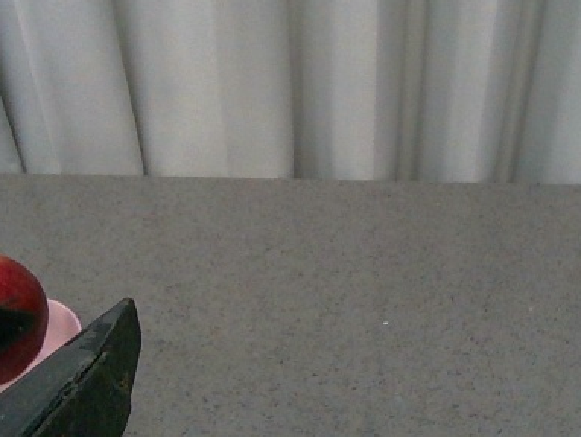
1. What's the z-distance of the point at (x=423, y=227) from the camera? Answer in inches.
Its depth is about 24.4 inches.
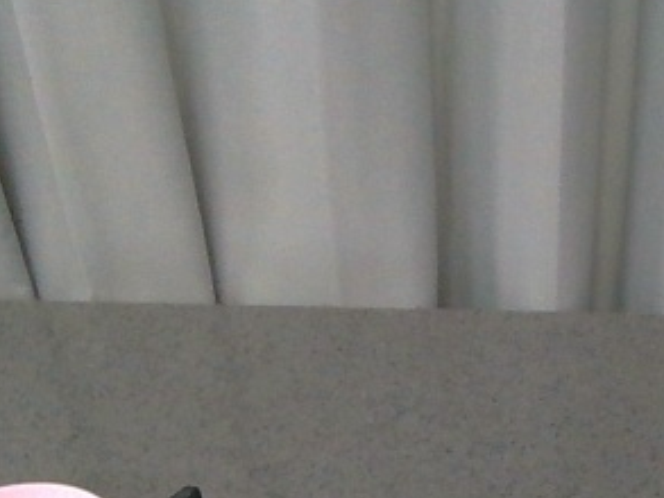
2. What's the z-distance of the point at (x=53, y=478) from the camera? Answer in inches.
Its depth is about 22.4 inches.
